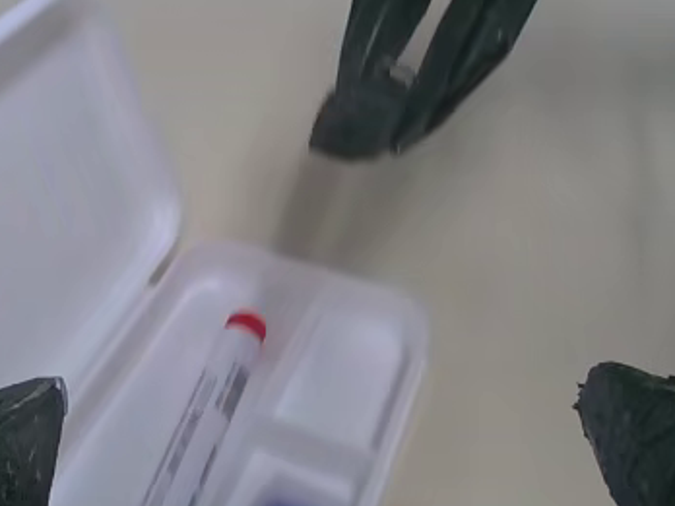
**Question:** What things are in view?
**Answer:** An open white container, a white marker-like stick with a red end, and dark gripper fingers over a pale surface.

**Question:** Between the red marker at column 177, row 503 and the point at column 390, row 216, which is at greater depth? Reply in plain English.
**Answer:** the point at column 390, row 216

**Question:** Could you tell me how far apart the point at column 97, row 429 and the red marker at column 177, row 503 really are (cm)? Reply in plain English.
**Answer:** approx 3.4 cm

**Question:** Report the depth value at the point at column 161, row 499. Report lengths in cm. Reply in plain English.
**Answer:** About 20.4 cm.

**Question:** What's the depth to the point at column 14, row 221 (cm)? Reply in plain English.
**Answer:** It's about 19.8 cm away.

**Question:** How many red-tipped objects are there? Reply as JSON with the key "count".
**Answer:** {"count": 1}

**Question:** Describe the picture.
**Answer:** A slightly blurry view from a gripper shows an open white compartmented container on a pale beige surface, with a red-tipped, marker-like object lying inside it.

